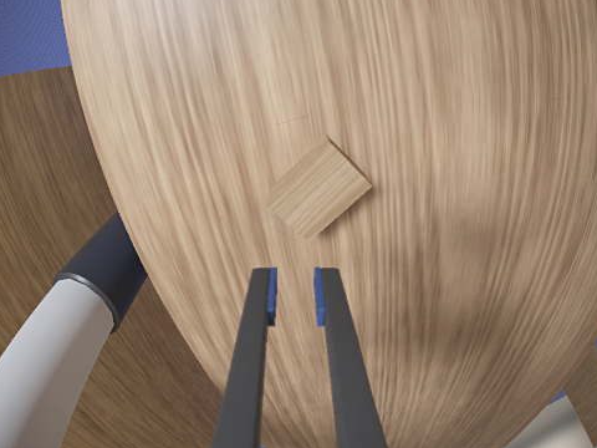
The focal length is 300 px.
* **measured depth of the spot at [188, 300]:** 270 mm
* **nearer item, the block located at [317, 188] vs the spot at [128, 367]:** the block located at [317, 188]
* **the spot at [212, 26] distance to camera:** 159 mm
* **range offset the spot at [198, 224] behind the spot at [142, 110]:** 46 mm
* **the spot at [281, 64] depth from viewpoint:** 174 mm
* **distance from camera to the spot at [91, 128]:** 187 mm
* **est. distance the spot at [128, 367] to the spot at [198, 224]:** 620 mm
